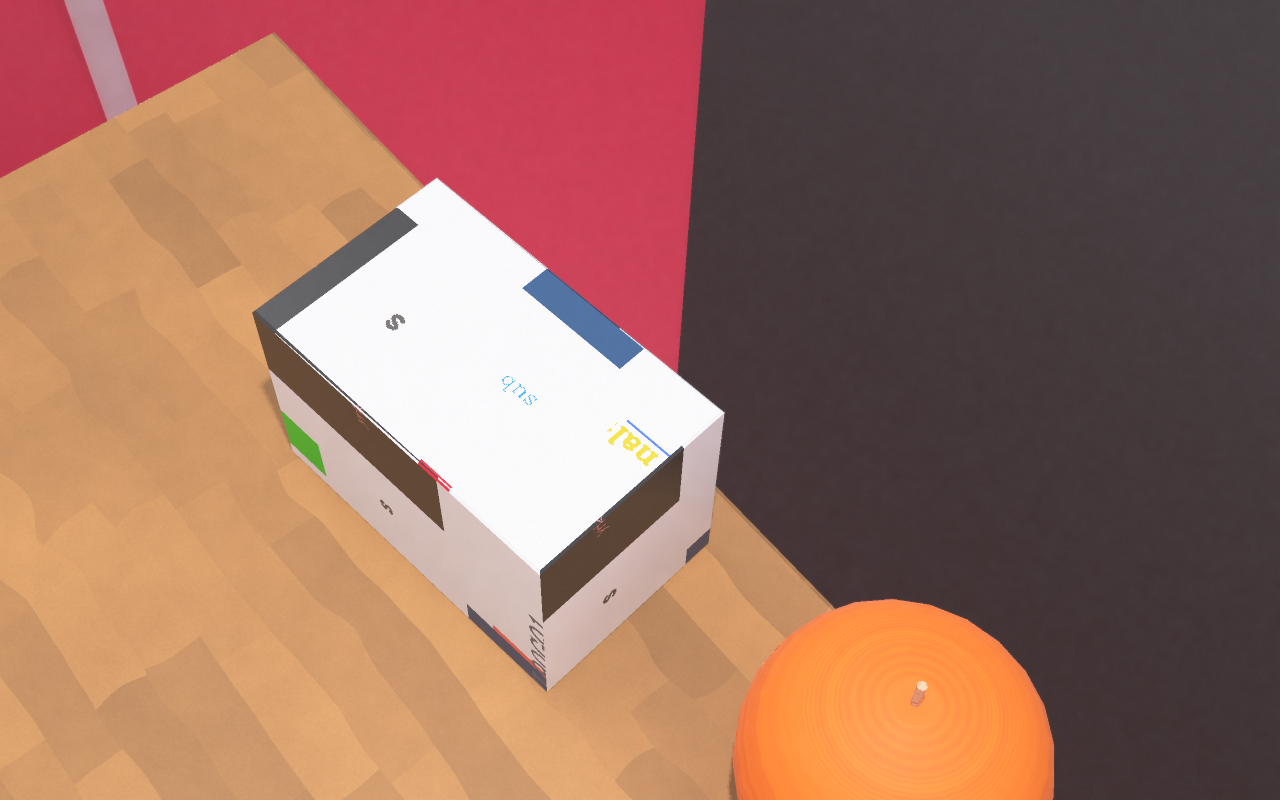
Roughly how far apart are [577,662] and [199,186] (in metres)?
0.23

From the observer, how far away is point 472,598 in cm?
48.7

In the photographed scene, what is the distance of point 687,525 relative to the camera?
492mm

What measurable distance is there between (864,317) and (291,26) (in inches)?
37.52

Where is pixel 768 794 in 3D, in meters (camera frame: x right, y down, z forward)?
(0.032, 0.098, 0.420)

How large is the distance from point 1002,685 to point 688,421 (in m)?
0.11

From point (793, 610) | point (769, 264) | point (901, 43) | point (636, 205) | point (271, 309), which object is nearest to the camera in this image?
point (271, 309)

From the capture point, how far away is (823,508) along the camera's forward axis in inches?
41.33

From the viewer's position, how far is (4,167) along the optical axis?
5.073 feet

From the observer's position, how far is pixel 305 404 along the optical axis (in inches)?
19.22

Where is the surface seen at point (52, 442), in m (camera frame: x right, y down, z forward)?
(-0.186, 0.013, 0.533)

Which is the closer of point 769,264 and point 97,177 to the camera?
point 97,177

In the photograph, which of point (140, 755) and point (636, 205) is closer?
point (140, 755)

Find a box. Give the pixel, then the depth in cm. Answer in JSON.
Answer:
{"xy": [493, 427], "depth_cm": 45.0}

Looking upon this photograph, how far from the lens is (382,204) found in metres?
0.59

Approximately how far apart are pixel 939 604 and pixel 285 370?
1.962 ft

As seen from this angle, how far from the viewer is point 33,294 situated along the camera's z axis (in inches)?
22.21

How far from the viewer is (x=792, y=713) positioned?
418 millimetres
